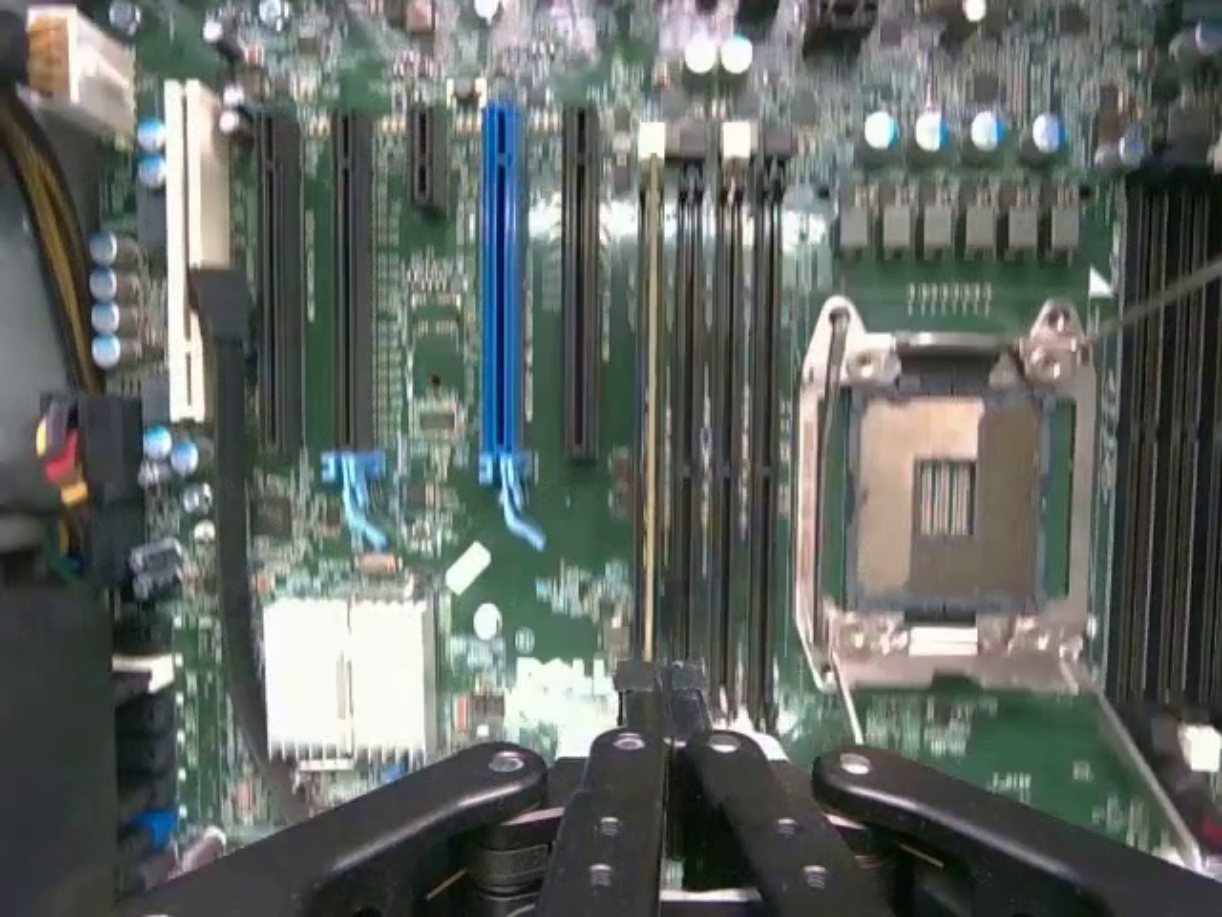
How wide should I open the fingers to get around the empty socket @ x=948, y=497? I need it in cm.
4.6
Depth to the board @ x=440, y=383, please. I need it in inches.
8.0
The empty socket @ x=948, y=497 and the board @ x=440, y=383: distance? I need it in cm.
13.8
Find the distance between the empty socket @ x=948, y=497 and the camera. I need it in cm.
19.6
